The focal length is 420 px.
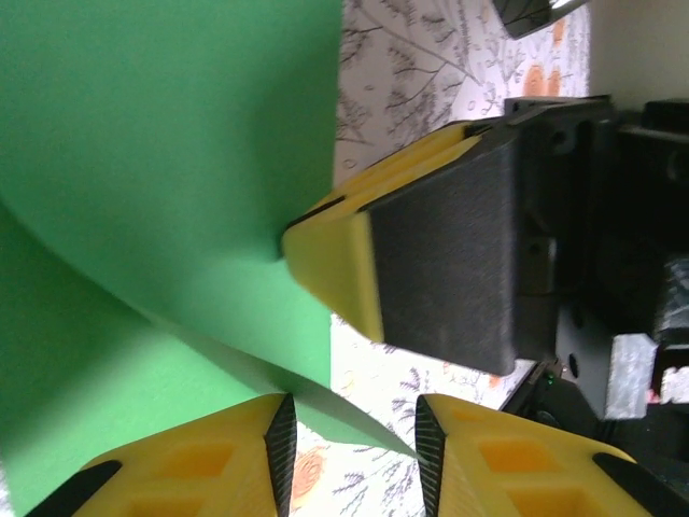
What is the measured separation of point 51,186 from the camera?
0.082m

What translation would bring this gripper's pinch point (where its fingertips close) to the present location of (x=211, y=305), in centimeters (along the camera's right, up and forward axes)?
(-4.0, 2.1, 2.3)

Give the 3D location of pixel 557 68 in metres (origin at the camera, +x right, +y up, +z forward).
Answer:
(0.147, 0.134, 0.291)

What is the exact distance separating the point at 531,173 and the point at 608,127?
18 mm

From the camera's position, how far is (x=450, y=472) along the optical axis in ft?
0.225

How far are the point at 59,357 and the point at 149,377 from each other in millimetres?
22

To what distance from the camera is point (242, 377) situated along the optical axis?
124mm

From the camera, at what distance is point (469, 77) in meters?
0.200

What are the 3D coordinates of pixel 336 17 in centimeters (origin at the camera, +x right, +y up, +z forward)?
(-0.4, 7.4, 12.8)

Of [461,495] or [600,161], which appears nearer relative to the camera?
[461,495]

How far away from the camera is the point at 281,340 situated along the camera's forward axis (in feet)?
0.459

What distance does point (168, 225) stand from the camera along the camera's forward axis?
4.02 inches

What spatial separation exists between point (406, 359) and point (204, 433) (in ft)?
0.495

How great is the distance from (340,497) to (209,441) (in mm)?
145

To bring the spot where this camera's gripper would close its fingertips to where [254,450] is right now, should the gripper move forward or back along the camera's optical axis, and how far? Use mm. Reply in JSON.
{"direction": "back", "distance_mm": 27}

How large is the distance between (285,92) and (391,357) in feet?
0.424

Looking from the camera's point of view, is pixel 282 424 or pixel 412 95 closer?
pixel 282 424

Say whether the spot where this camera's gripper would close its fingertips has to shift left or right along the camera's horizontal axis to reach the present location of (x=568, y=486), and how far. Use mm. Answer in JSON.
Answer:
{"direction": "right", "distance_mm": 29}

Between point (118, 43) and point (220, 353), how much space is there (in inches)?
3.04

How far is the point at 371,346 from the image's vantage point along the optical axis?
0.604 ft

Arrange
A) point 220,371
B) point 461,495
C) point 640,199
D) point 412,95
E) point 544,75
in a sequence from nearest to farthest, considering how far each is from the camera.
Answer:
1. point 461,495
2. point 640,199
3. point 220,371
4. point 412,95
5. point 544,75

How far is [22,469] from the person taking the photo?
0.291ft

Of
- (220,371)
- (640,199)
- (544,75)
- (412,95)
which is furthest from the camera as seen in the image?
(544,75)

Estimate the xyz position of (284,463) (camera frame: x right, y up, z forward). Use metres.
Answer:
(-0.013, -0.043, 0.089)

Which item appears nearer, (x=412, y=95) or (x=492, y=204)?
(x=492, y=204)

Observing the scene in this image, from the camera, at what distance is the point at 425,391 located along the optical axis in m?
0.238

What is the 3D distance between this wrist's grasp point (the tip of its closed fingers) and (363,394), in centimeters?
9.8
